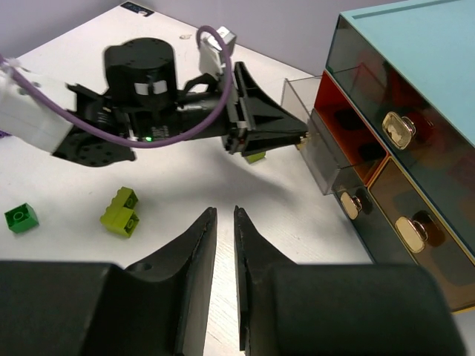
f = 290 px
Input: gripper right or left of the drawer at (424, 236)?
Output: left
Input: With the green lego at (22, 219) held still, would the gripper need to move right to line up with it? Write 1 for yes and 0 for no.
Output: 0
